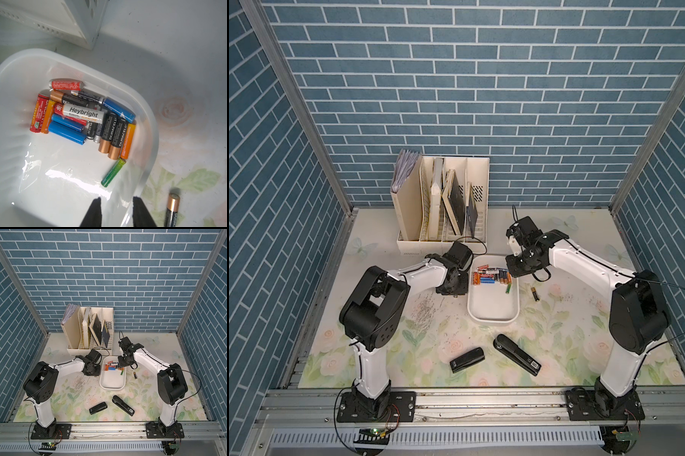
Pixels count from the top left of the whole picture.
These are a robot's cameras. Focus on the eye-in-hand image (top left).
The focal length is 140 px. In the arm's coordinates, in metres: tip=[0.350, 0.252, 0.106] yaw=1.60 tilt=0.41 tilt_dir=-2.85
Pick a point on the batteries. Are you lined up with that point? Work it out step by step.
Batteries: at (83, 118)
Where the gripper would land: (120, 161)
Offset right in the picture ≈ -0.044 m
Offset up in the picture ≈ 0.053 m
Picture right, in the arm's axes = (cos(yaw), sin(yaw)) = (cos(1.60), sin(1.60)) = (-0.029, 1.000)
Picture up, in the arm's axes = (-sin(yaw), cos(yaw)) = (-1.000, -0.029)
Move = offset right × picture right + offset up × picture up = -0.044 × (-0.029, 1.000) + 0.053 × (-1.000, -0.029) = (-0.052, -0.046) m
New position = tip + move = (0.350, 0.252) + (-0.052, -0.046) = (0.298, 0.206) m
Distance to move = √((-0.052)² + (-0.046)²) = 0.069 m
Lined up (within 0.02 m)? 0.069 ≥ 0.02, so no
